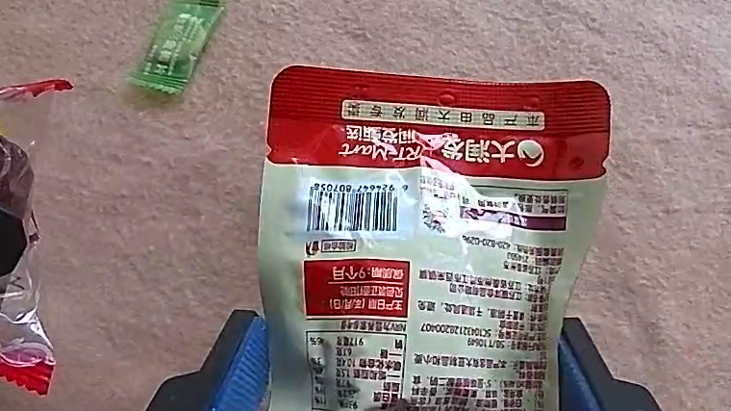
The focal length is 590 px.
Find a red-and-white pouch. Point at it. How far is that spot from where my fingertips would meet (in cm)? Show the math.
Where the fingertips would meet: at (403, 337), depth ≈ 12.9 cm
Red-and-white pouch: at (425, 220), depth ≈ 12.0 cm
Forward = object depth - fingertip depth = 12.0 - 12.9 = -0.9 cm
Right of the fingertips ≈ 0.4 cm
Down from the fingertips ≈ -2.7 cm
Distance = sqrt(forward^2 + right^2 + down^2) = sqrt((-0.9)^2 + 0.4^2 + (-2.7)^2) = 2.9 cm
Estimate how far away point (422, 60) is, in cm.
20.5
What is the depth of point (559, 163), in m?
0.12
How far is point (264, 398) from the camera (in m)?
0.12
